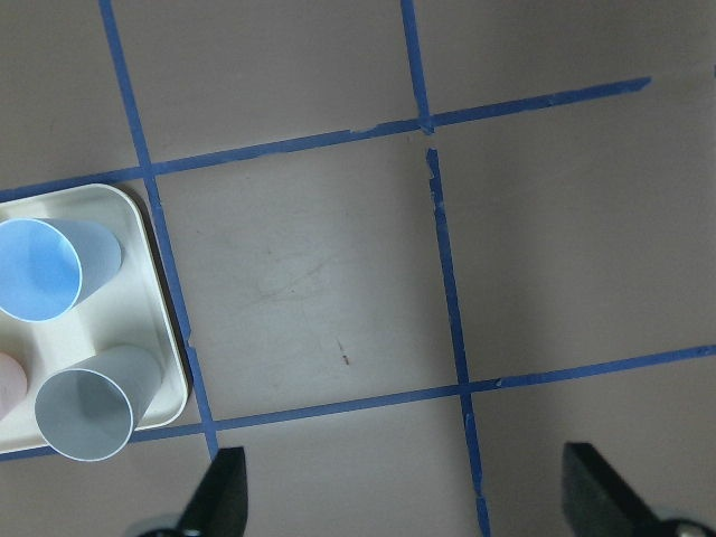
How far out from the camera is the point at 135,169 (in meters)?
0.44

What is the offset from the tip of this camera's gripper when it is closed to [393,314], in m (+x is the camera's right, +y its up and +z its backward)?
(0.016, 0.018, -0.303)

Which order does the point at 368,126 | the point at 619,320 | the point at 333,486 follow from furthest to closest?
the point at 333,486 > the point at 619,320 > the point at 368,126

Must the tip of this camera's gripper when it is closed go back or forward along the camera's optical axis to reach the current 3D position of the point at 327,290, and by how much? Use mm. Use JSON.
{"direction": "forward", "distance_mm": 300}

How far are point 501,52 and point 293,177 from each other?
7.80 inches

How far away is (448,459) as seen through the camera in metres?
0.49

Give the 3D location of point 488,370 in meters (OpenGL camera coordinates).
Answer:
(0.116, -0.091, -0.472)

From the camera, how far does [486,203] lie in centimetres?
44.3

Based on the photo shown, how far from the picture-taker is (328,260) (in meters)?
0.46

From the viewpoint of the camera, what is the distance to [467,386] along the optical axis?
475 mm

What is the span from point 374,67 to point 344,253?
0.16 meters

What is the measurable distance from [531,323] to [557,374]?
2.14 inches

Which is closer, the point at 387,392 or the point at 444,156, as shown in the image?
the point at 444,156

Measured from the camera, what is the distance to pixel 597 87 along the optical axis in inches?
16.68

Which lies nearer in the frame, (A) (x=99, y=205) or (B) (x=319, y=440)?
(A) (x=99, y=205)

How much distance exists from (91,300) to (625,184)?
0.48m

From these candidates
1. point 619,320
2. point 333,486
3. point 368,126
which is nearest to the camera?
point 368,126

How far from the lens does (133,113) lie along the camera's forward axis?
43.3 cm

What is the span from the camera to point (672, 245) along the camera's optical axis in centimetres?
44.8

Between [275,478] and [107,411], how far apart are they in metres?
0.17

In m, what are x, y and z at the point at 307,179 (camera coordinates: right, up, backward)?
(-0.046, 0.078, -0.441)

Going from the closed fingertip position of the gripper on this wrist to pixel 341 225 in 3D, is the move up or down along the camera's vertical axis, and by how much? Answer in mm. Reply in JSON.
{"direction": "up", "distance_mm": 97}

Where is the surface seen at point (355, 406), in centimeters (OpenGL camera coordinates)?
(-0.5, -12.6, -48.1)

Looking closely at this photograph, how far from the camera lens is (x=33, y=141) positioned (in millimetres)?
439

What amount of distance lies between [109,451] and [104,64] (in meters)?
0.31

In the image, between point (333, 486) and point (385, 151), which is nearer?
point (385, 151)

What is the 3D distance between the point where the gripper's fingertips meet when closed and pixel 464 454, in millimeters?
359
